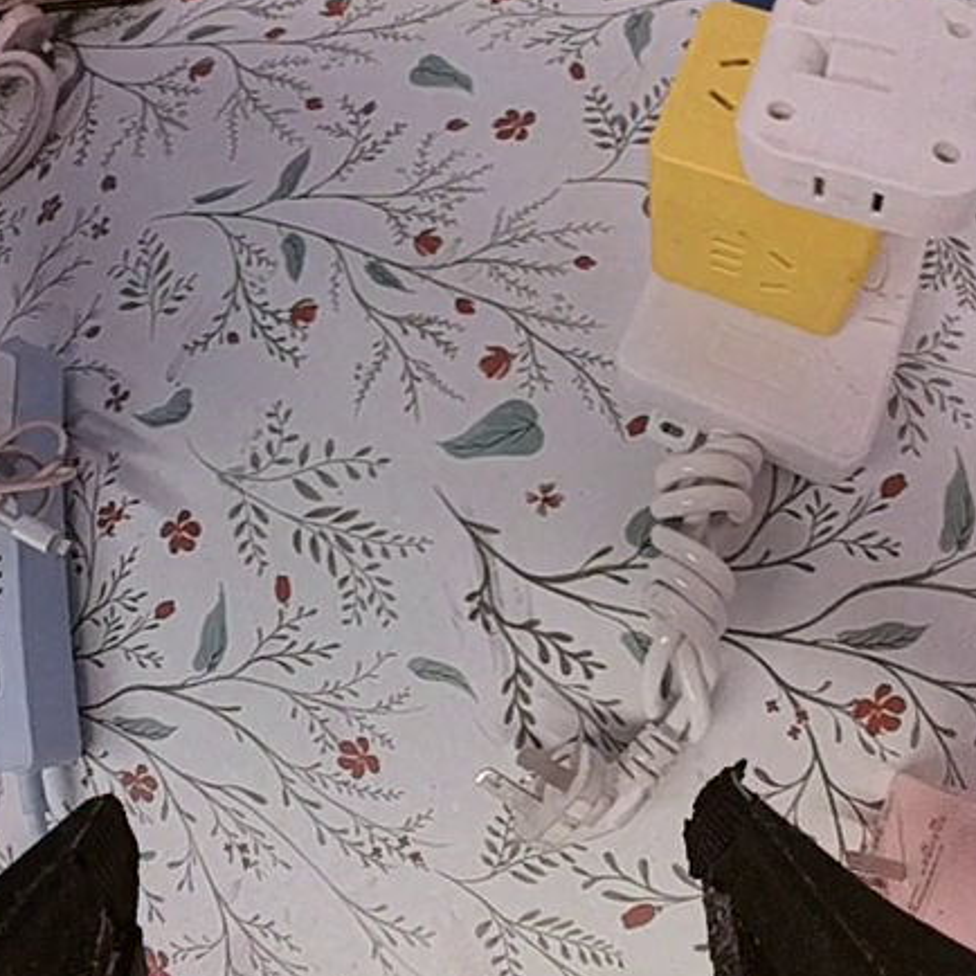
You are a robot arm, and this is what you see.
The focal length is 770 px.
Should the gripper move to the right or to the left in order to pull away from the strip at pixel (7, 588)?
right
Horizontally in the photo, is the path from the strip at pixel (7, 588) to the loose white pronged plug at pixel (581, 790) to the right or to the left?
right
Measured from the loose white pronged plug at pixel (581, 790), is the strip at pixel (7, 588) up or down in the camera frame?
up
